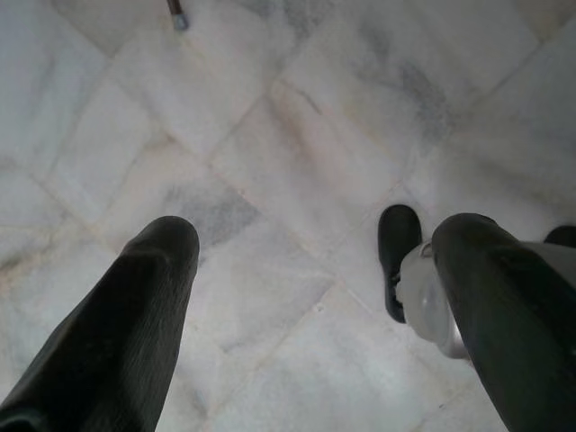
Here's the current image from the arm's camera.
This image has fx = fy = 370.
how far away is the floor at pixel [297, 118] from the camera in this shot
Measure in metres. -> 0.612 m
Guess how far point [330, 160] is from the lens. Measure in metres. -> 0.607 m
How far is point [168, 159] from me, looking through this camera (metres)? -> 0.649 m
What distance is point [207, 191] from the camera at (metres)? -> 0.641 m
Could you work out the distance between the floor at pixel [297, 118] and point [207, 191] (metres)? -> 0.199 m
